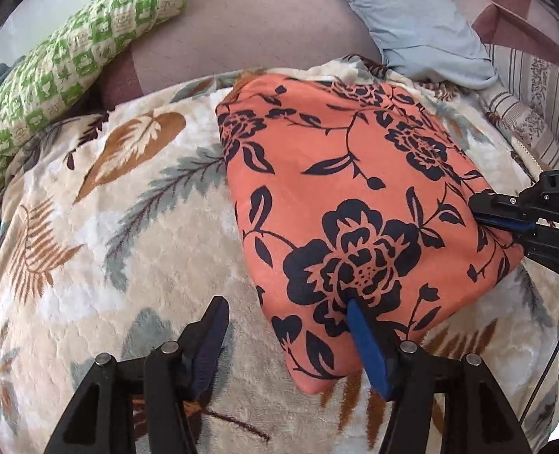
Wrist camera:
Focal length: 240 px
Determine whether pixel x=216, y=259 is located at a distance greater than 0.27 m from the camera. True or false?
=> false
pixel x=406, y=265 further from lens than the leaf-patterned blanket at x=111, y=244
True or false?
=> false
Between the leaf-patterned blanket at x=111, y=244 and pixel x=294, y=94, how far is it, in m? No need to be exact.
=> roughly 0.23 m
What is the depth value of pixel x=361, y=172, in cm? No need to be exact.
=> Roughly 15 cm from the viewpoint.
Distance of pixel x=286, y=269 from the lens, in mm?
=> Roughly 118 mm from the viewpoint.
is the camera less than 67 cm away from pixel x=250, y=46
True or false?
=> true
